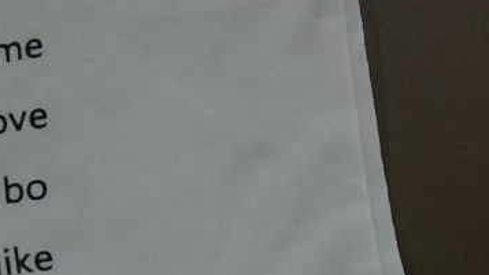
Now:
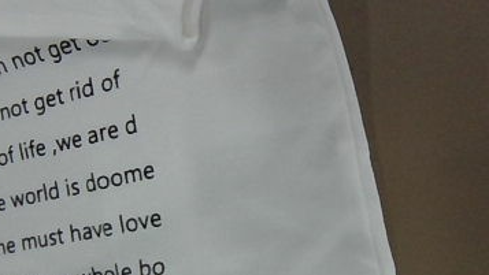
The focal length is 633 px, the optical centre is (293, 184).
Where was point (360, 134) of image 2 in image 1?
[355, 11]
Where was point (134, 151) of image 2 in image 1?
[14, 17]
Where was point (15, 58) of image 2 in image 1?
out of view
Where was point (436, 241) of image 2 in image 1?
[449, 151]
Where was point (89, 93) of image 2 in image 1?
out of view
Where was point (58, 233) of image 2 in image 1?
out of view
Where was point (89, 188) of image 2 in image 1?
out of view
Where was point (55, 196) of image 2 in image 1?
out of view
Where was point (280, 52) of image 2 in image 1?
out of view
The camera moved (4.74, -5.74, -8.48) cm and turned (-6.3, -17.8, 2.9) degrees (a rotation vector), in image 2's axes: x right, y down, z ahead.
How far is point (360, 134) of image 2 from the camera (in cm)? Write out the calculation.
In image 1: (355, 11)
Lens distortion: small
Without the rotation = (355, 11) rotated by (6.3, 17.8, -2.9) degrees = (562, -94)
Disparity in y = -94 - 134 = -228 px
Pixels from centre = -94 - 184 = -278 px
Depth = (focal length · move down - pixels from centre · move ahead) / disparity = (633 · (-5.74) - (-278) · (-8.48)) / (-228) = (-3633.42 - 2357.44) / (-228) = -5990.86 / (-228) = 26.3 cm
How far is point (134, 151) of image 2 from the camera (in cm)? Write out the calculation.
In image 1: (14, 17)
Lens distortion: small
Without the rotation = (14, 17) rotated by (6.3, 17.8, -2.9) degrees = (212, -34)
Disparity in y = -34 - 151 = -185 px
Pixels from centre = -34 - 184 = -218 px
Depth = (focal length · move down - pixels from centre · move ahead) / disparity = (633 · (-5.74) - (-218) · (-8.48)) / (-185) = (-3633.42 - 1848.64) / (-185) = -5482.06 / (-185) = 29.6 cm
